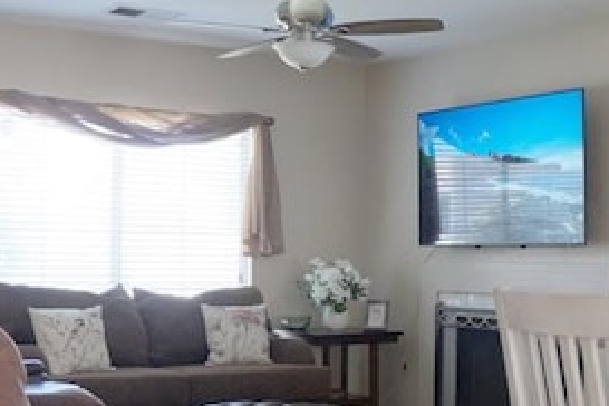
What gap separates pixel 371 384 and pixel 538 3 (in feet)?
9.59

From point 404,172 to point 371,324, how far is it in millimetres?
1124

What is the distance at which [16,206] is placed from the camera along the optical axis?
7174mm

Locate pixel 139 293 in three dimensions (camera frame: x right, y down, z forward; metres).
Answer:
(-1.04, 0.57, 7.13)

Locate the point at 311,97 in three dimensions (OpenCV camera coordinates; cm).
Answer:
(6, -77, 835)

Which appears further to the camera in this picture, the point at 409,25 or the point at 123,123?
the point at 123,123

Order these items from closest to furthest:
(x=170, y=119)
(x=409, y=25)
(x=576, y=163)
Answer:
(x=409, y=25) < (x=576, y=163) < (x=170, y=119)

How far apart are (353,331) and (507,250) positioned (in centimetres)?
124

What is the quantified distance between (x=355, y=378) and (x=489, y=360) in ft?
5.36

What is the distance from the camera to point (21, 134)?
23.7 ft

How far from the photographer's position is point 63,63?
7388 mm

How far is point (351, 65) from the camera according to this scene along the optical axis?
333 inches

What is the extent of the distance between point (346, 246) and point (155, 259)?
5.05 feet

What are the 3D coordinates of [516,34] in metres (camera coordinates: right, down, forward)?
(1.35, -1.07, 7.12)

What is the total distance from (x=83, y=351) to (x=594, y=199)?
308 cm

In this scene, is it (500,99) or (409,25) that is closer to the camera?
(409,25)

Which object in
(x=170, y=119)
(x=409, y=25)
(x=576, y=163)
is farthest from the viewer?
(x=170, y=119)

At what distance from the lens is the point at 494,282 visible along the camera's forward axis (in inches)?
284

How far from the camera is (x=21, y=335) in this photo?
6.54m

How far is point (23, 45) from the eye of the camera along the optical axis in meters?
7.27

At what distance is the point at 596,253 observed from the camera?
642 cm

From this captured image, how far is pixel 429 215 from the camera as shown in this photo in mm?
7626
